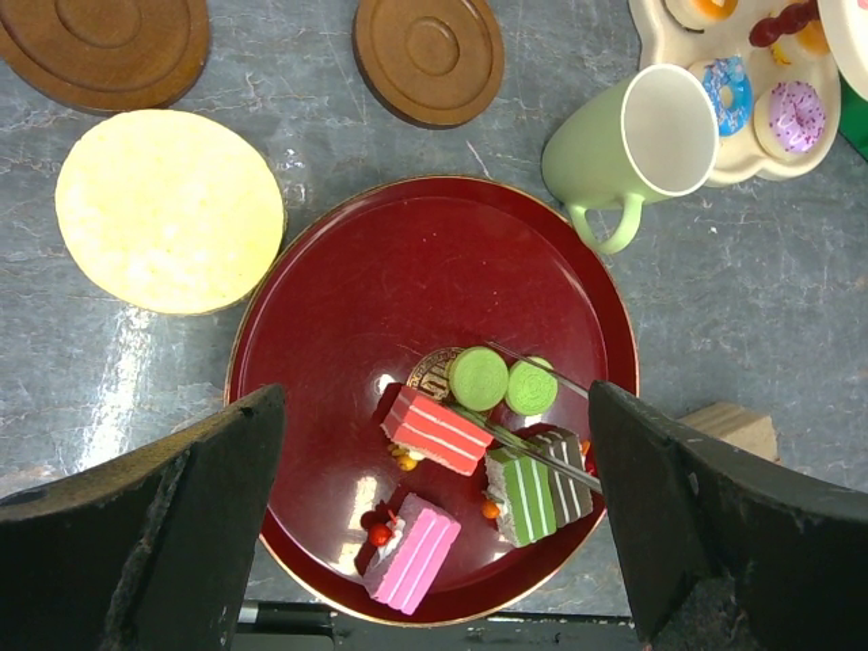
> one word, left or right: which side of the yellow disc is the green mug on in the picture?
Right.
> Camera directions only: what left/right, up/down and forward/back move takes the red tray located at x=421, y=267 to the green mug located at x=640, y=145?
15.9 centimetres to the right, then 9.1 centimetres up, then 1.7 centimetres forward.
